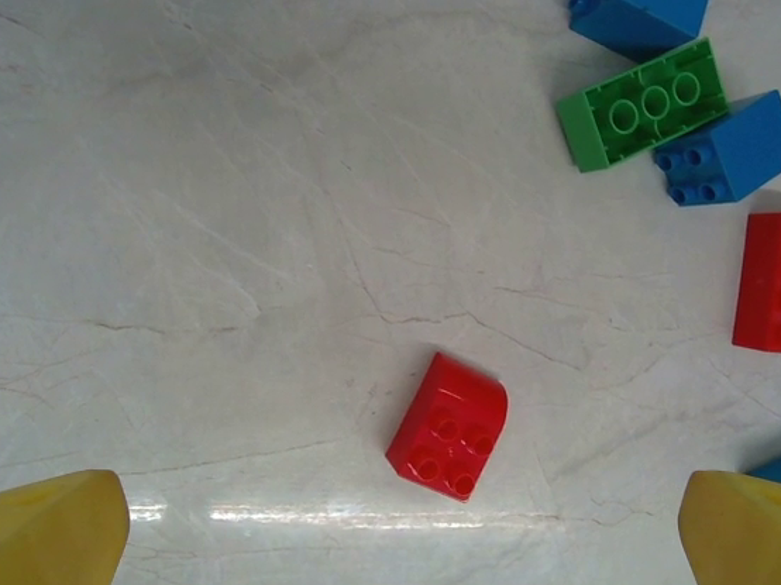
Compared with the blue brick at pixel 640,2, the red lego at pixel 453,425 sits to the left in the photo.
Vertical direction in the photo, the red lego at pixel 453,425 to the blue brick at pixel 640,2: up.
